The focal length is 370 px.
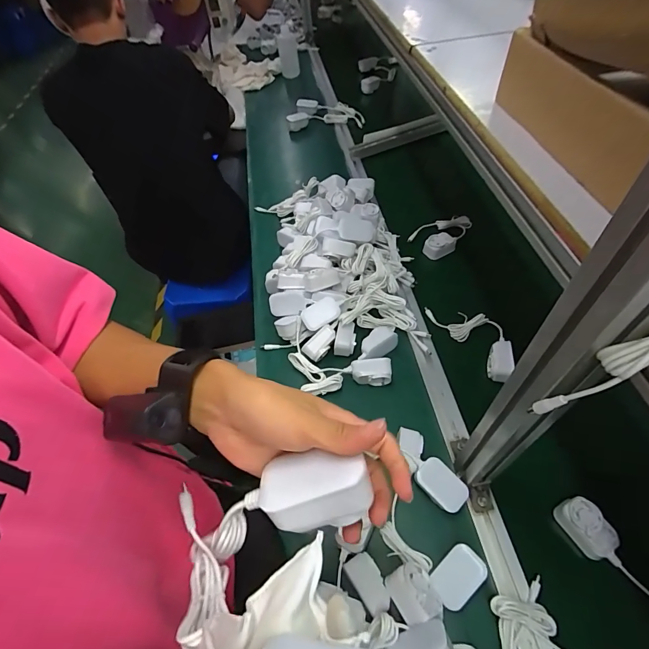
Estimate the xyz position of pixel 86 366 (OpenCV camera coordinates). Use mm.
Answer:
(-198, 35, 310)

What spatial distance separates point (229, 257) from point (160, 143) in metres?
0.371

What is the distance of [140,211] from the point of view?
118.9 centimetres

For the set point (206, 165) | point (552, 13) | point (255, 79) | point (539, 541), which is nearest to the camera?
point (552, 13)

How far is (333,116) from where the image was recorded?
3.937 feet

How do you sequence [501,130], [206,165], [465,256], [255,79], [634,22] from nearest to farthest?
[634,22] → [501,130] → [465,256] → [206,165] → [255,79]

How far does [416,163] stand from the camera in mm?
1082

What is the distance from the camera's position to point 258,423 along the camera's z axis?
0.243m

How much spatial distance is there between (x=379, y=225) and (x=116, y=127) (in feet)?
2.542

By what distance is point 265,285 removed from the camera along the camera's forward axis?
30.98 inches

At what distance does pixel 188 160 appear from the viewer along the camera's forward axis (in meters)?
1.068

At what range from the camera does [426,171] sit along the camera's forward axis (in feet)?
3.491

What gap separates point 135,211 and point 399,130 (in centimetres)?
85.2

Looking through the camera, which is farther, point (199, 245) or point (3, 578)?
point (199, 245)

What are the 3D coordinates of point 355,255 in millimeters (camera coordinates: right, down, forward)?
(64, -143, 769)

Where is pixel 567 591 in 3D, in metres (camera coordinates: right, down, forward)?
(0.349, 0.384, 0.535)

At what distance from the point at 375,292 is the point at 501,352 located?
249 mm

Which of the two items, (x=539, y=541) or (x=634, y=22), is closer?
(x=634, y=22)

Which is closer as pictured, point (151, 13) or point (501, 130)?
point (501, 130)

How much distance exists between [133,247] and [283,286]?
0.785 meters

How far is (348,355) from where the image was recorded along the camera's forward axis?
2.244 ft

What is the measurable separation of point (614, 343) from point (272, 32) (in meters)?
1.952

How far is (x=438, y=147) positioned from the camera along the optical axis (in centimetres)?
109.9
